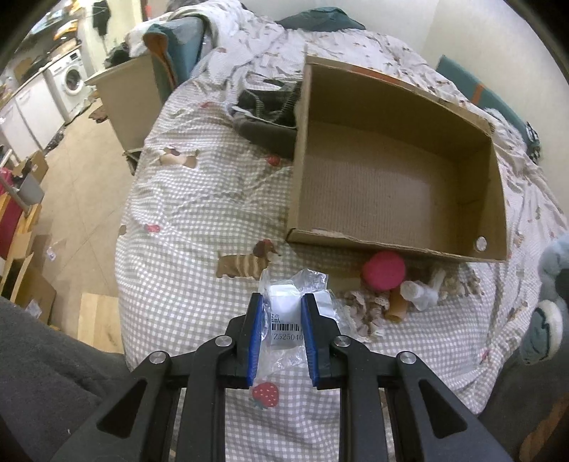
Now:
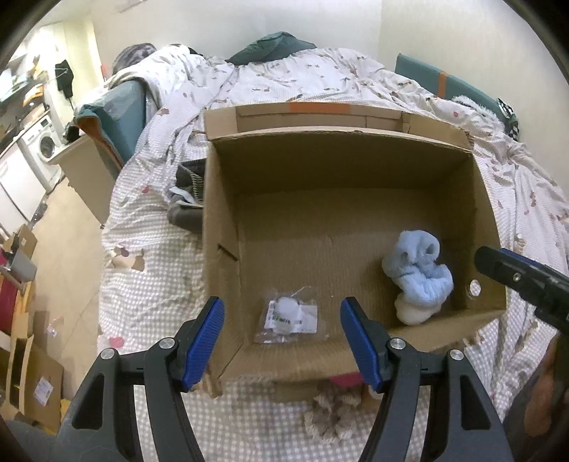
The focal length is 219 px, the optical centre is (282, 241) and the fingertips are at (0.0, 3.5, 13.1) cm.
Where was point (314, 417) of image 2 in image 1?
[352, 312]
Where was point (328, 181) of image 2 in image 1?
[381, 128]
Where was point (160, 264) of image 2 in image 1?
[215, 164]
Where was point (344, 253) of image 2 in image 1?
[386, 185]
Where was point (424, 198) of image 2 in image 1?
[449, 167]
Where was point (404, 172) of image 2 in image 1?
[439, 138]
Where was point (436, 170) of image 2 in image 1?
[463, 144]
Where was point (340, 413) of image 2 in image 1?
[373, 313]
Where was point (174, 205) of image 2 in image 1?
[240, 116]
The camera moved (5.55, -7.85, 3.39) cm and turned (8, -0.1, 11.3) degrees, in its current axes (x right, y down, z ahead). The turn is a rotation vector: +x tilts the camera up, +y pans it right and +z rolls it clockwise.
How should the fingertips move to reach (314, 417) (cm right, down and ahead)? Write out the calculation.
Same point in image 1: (352, 312)
Lens distortion: too large to triangulate
Depth ≈ 15.6 cm
Right of the camera ≈ 3.1 cm
Down from the camera ≈ 16.7 cm
From the fingertips = (right, down, depth) − fingertips = (3.1, 16.7, 15.6) − (0.0, 3.5, 13.1) = (3.1, 13.2, 2.5) cm
Would the fingertips close on that exact spot? no
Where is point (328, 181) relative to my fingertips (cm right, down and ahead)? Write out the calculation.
Same point in image 1: (381, 128)
Lens distortion: too large to triangulate
Depth ≈ 24.1 cm
Right of the camera ≈ 5.3 cm
Down from the camera ≈ -6.9 cm
From the fingertips = (right, down, depth) − fingertips = (5.3, -6.9, 24.1) − (0.0, 3.5, 13.1) = (5.3, -10.4, 11.0) cm
Would the fingertips close on that exact spot? no
